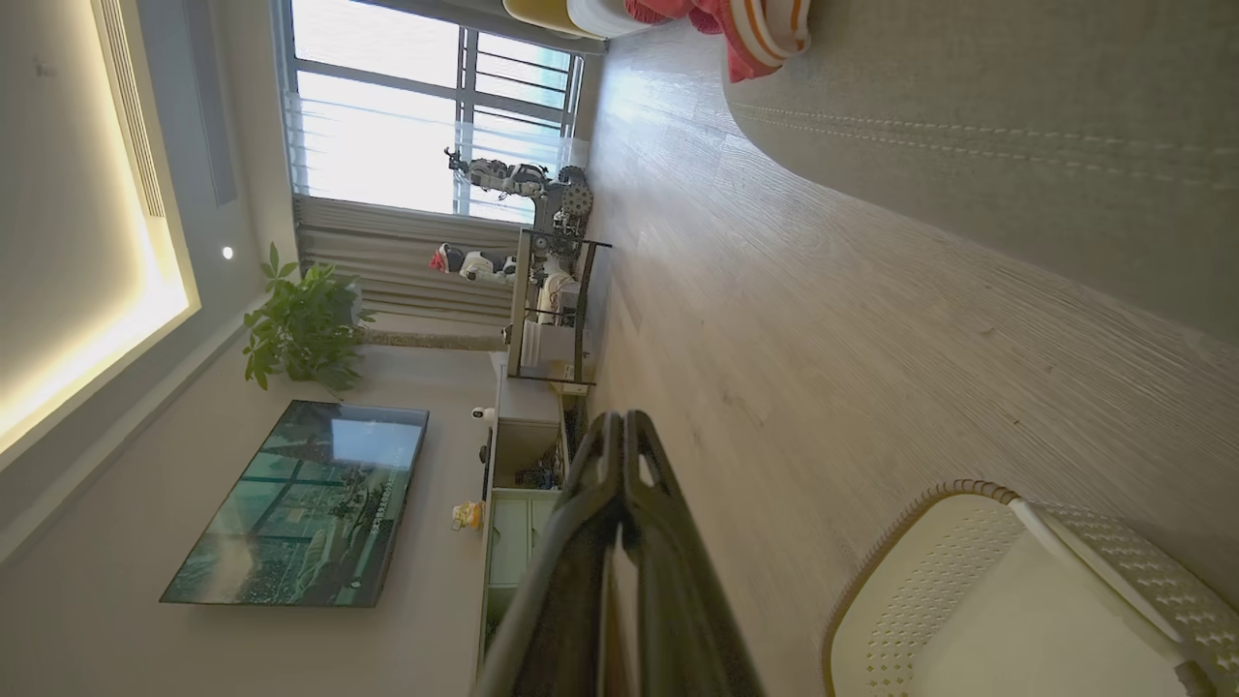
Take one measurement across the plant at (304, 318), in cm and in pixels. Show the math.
Real span ≈ 70.2 cm
Edge pixels: (246, 315), (353, 322)
Span in the image = √((353 − 246)² + (322 − 315)²) = 107 px
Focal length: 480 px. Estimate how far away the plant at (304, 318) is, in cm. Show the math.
Distance = focal length × real span / span in the image = 480 × 70.2 / 107 = 314.9 cm
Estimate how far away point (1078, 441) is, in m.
0.411
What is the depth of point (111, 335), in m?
2.672
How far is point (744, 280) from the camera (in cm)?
104.7
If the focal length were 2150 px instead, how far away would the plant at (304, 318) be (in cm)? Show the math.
Distance = focal length × real span / span in the image = 2150 × 70.2 / 107 = 1410.6 cm
